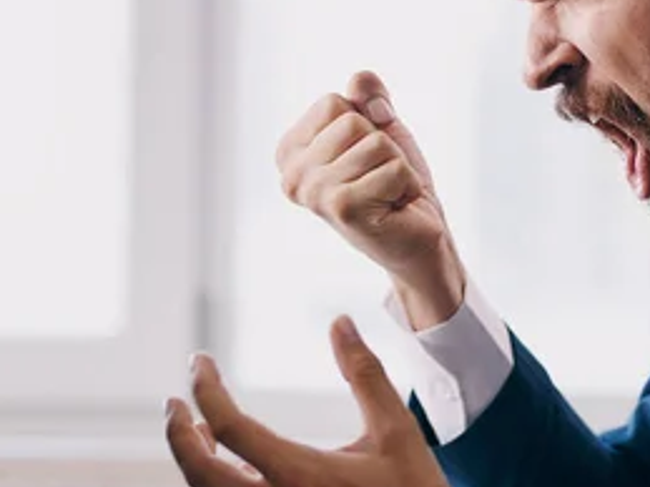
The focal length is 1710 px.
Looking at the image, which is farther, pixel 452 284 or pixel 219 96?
pixel 219 96

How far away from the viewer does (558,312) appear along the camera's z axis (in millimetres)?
2180

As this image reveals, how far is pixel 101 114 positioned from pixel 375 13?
0.38 metres

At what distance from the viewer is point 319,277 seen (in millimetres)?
2187

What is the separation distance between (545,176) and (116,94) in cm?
57

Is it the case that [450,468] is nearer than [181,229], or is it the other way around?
[450,468]

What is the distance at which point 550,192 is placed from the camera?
220 cm

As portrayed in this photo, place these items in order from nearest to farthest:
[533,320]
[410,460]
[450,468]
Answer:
[410,460], [450,468], [533,320]

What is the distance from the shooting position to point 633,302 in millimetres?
2182

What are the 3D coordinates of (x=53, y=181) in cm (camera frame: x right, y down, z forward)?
(-35, -8, 222)

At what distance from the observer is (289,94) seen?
7.25 ft

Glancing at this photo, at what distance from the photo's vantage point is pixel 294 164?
4.19ft

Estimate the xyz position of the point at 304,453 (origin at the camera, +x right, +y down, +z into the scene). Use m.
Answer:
(-0.01, 0.11, 0.90)

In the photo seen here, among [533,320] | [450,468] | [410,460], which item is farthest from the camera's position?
[533,320]

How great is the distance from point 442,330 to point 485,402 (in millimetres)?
66

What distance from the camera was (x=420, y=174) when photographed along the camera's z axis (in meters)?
1.46

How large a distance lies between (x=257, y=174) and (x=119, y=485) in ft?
1.45

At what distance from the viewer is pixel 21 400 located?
7.12 ft

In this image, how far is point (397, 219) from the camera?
134 centimetres

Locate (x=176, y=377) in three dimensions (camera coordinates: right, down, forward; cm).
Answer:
(-19, 17, 218)

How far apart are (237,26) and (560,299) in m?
0.55

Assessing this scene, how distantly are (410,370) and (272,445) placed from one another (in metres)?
0.49
